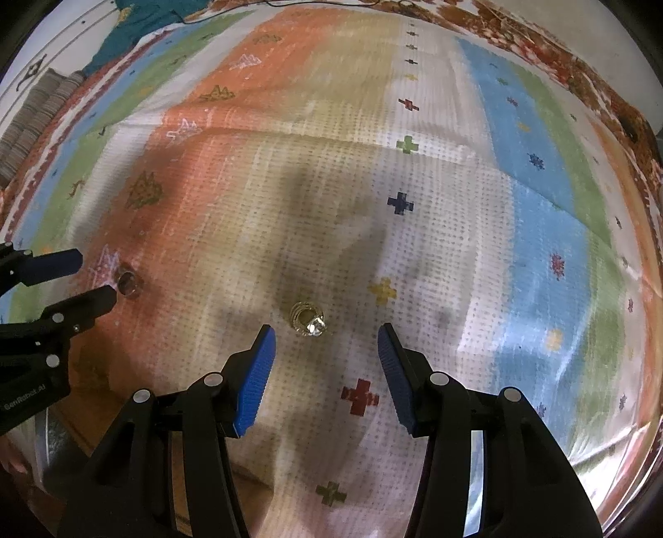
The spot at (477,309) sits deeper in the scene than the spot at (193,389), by 6.4 centimeters.
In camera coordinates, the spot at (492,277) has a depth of 13.7 centimeters.
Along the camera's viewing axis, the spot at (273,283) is 13.8 centimeters out.
